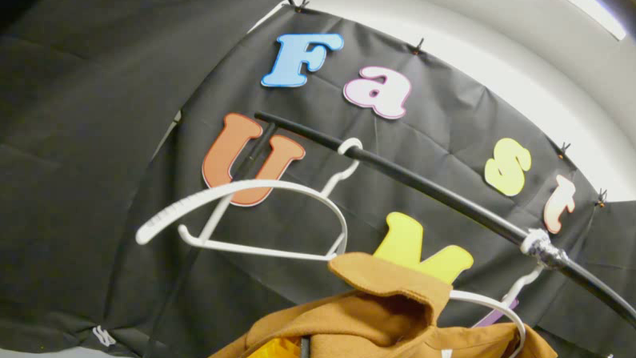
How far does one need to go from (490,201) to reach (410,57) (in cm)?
63.8

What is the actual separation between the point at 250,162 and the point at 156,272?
2.294 feet

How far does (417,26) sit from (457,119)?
0.597 meters

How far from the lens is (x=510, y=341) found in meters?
0.152

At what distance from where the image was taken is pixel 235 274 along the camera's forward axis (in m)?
0.705

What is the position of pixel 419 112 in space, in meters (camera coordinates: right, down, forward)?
(0.323, -0.251, 0.751)

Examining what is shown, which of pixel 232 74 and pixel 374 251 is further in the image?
pixel 232 74

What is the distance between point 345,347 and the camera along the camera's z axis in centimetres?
9.4

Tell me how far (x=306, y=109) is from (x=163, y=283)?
839 mm

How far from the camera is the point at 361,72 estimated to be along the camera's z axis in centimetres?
80.8

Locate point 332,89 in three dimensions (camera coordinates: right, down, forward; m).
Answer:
(0.047, -0.342, 0.802)

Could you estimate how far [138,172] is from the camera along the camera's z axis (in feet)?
2.271

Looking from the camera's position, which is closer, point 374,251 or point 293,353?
point 293,353

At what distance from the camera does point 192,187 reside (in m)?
0.743

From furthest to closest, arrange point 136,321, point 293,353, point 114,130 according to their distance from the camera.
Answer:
point 136,321 > point 114,130 > point 293,353

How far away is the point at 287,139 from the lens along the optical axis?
0.747 m

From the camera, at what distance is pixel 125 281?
684mm

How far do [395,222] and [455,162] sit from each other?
0.941 feet

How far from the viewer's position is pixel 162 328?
68.4cm

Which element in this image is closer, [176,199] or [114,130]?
[114,130]

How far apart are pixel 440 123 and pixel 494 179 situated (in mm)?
264

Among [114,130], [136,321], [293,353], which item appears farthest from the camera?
[136,321]

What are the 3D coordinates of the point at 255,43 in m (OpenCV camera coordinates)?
(-0.231, -0.590, 0.818)
